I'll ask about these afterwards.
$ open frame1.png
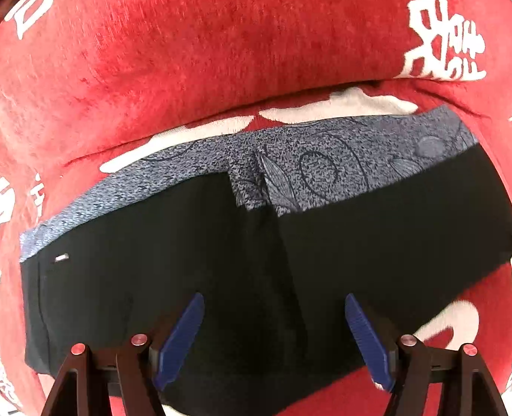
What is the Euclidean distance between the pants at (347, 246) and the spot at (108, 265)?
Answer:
17.1 cm
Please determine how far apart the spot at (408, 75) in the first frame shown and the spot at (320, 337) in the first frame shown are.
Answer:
26.7 cm
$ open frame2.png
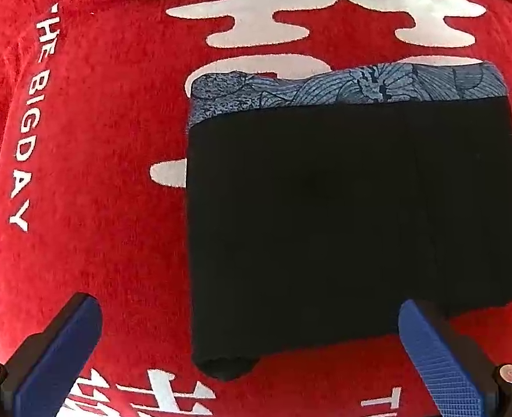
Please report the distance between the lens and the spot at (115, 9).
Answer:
35.3 cm
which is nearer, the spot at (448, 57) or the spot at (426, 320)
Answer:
The spot at (426, 320)
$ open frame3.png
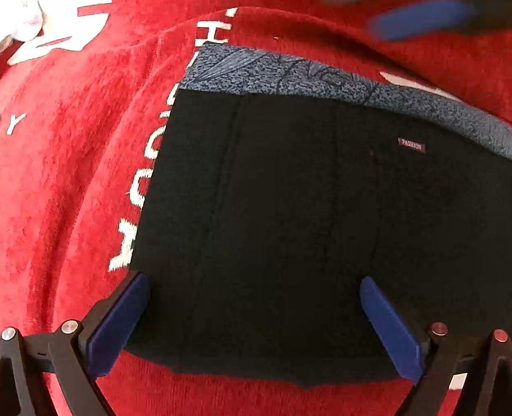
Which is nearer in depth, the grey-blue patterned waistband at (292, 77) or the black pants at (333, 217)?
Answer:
The black pants
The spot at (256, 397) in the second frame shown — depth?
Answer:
29.5 cm
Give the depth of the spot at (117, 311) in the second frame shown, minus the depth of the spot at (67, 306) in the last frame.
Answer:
17.6 cm
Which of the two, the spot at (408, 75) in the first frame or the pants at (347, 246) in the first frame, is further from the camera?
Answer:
The spot at (408, 75) in the first frame
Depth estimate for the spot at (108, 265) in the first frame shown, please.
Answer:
15.0 cm
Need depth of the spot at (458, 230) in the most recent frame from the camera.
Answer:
11.6 cm
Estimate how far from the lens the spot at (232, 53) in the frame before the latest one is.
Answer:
32.9 cm
